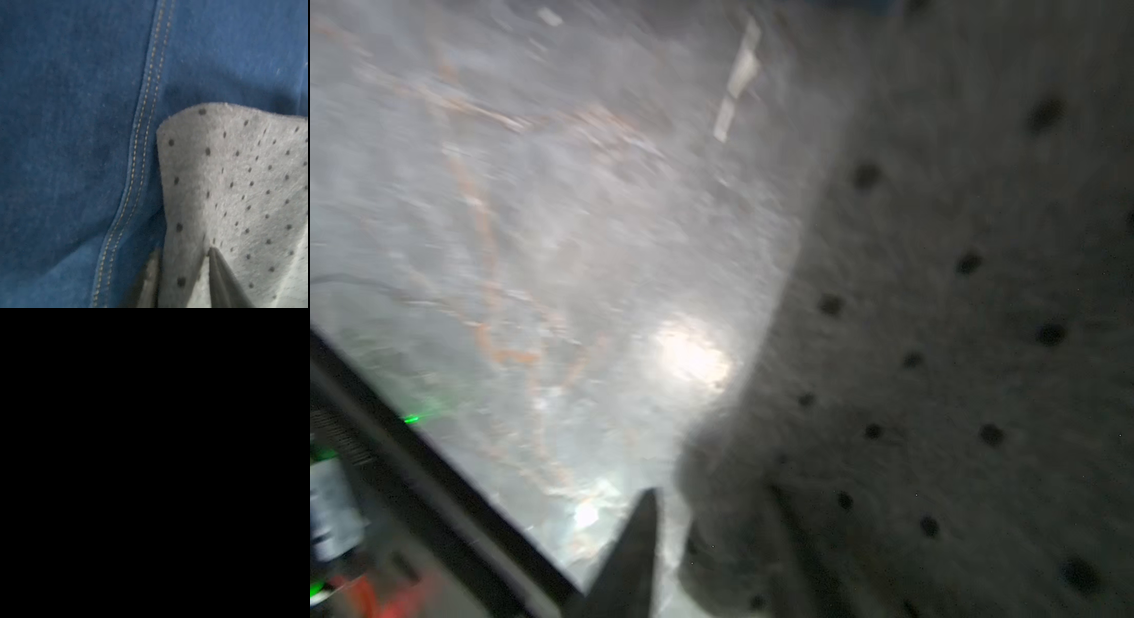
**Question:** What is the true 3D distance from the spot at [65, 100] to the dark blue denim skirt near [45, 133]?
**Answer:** 0.6 inches

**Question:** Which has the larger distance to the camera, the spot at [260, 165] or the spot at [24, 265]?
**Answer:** The spot at [260, 165]

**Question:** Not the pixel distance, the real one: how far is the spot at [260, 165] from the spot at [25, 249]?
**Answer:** 6.1 inches

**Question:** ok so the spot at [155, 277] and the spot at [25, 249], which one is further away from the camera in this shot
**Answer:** The spot at [25, 249]

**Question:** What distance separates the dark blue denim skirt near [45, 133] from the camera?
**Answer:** 3.4 inches

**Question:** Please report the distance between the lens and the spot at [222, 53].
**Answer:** 4.1 inches

